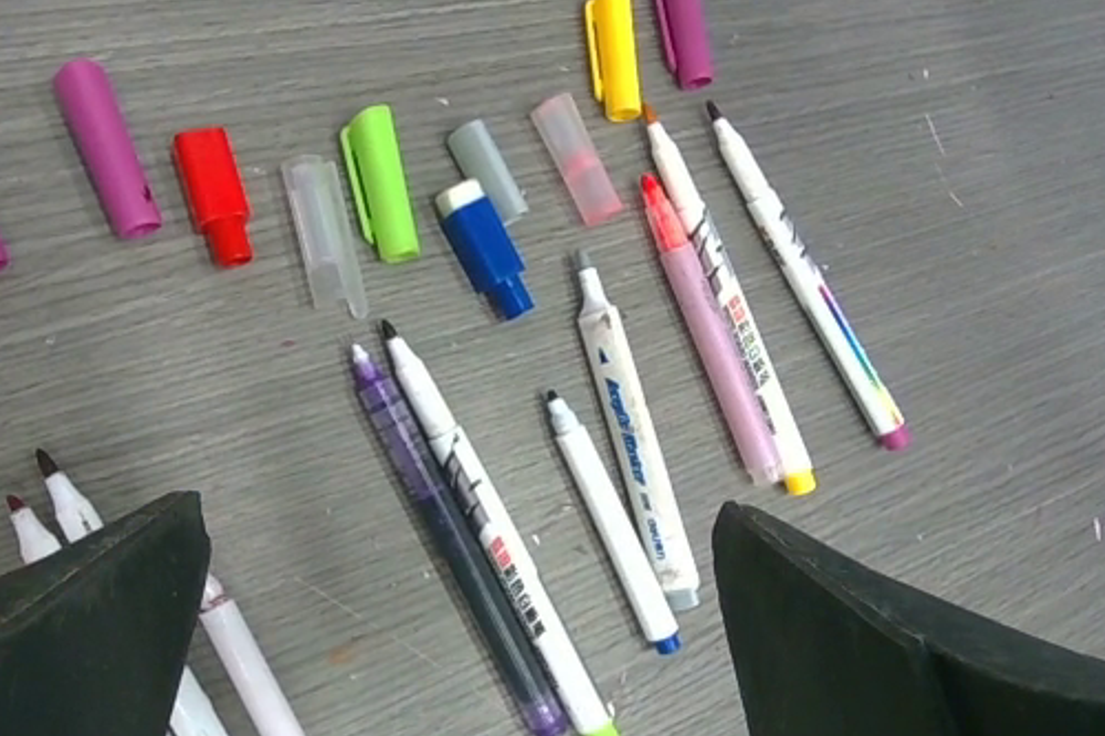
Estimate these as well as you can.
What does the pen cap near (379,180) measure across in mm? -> About 16 mm across.
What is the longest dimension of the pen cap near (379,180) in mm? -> It comes to about 42 mm.
